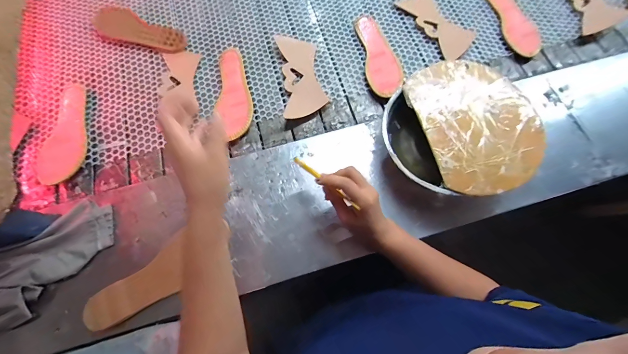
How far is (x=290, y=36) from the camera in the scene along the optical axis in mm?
638

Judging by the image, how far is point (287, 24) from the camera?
65.1 cm

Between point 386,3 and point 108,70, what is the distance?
2.187 ft

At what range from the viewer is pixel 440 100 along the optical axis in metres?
0.456

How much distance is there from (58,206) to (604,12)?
1240 millimetres

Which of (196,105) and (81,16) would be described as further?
(81,16)

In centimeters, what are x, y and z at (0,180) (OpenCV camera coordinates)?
(-43.1, 0.5, 37.2)

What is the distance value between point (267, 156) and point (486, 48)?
54.8 centimetres

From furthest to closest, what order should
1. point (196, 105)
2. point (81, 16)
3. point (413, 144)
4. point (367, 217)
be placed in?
point (81, 16) > point (196, 105) > point (413, 144) > point (367, 217)

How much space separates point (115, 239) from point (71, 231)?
0.224ft

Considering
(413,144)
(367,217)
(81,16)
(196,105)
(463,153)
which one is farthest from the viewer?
(81,16)

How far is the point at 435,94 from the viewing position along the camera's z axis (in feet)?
1.510

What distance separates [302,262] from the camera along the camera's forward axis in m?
0.442

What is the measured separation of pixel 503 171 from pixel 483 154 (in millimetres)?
38

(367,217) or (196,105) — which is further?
(196,105)

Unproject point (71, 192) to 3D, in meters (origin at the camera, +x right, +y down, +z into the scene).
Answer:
(-0.463, 0.030, 0.518)

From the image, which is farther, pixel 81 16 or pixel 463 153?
pixel 81 16

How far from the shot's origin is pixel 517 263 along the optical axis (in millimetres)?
667

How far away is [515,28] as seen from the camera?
645 mm

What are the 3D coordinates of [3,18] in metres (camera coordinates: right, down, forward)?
(-0.503, -0.257, 0.439)

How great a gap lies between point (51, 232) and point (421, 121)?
2.085ft

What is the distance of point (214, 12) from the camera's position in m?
0.665

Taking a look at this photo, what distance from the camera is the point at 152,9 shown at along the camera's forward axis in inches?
26.21
